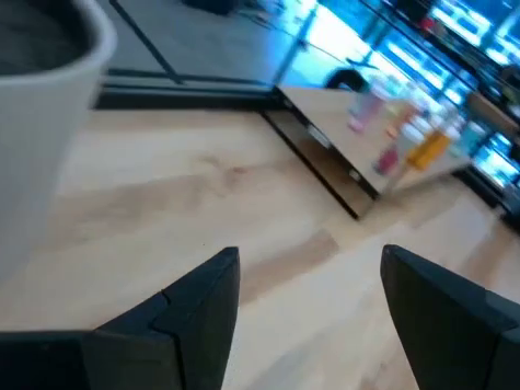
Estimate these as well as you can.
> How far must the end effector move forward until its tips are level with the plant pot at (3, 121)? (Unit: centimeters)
~2.1 cm
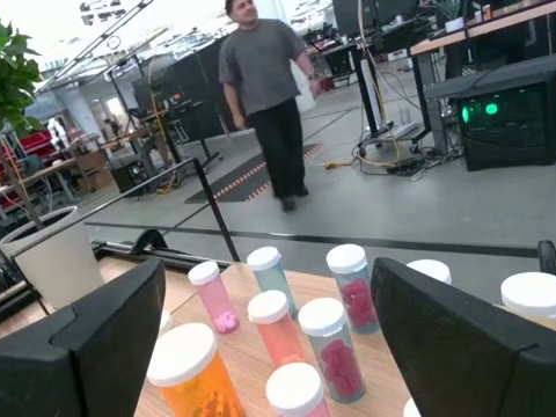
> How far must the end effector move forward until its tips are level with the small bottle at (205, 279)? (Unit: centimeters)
~17.9 cm
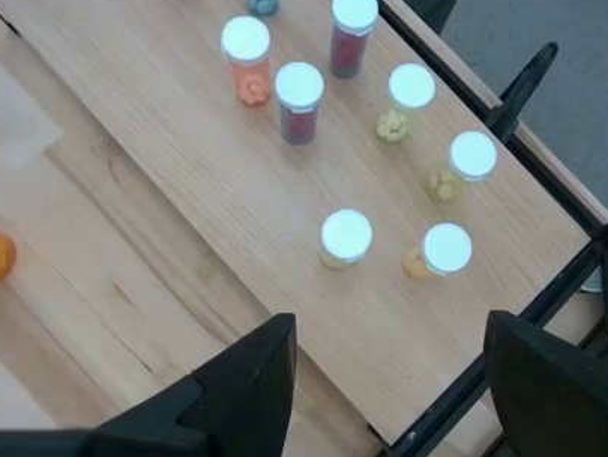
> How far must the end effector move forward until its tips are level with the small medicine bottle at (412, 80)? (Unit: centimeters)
~19.5 cm
